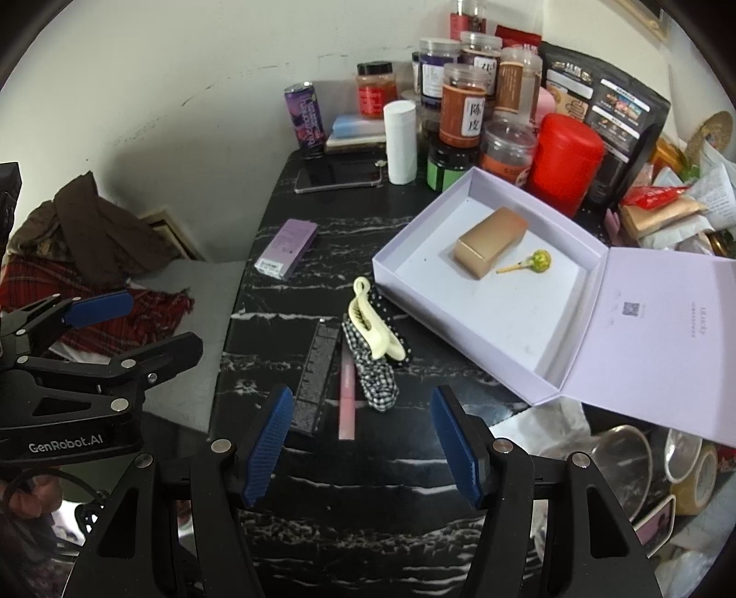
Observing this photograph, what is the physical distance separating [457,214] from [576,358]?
0.821ft

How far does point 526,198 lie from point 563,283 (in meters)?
0.121

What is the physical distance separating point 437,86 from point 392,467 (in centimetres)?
46.8

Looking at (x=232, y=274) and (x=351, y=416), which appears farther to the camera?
(x=232, y=274)

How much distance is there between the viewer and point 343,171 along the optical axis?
0.434 m

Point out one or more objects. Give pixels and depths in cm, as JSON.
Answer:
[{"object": "red canister", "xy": [564, 163], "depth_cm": 26.5}, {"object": "open lilac box", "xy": [543, 387], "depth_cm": 20.5}]

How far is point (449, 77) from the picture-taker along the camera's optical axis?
0.809ft

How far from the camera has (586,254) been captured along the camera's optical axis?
11.23 inches

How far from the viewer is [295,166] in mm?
470

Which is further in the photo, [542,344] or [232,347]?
[232,347]

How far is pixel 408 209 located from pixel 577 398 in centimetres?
32.0

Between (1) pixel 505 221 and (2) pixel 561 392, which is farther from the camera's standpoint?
(1) pixel 505 221

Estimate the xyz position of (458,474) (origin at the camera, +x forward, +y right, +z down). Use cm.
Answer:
(7.8, 3.1, 5.2)

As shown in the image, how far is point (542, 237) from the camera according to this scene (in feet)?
1.072

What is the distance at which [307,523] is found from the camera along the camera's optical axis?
0.709 ft

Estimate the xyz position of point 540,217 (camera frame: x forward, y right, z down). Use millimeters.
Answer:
(309, 237, -129)

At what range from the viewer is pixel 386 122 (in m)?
0.320

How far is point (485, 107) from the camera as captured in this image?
0.279 meters
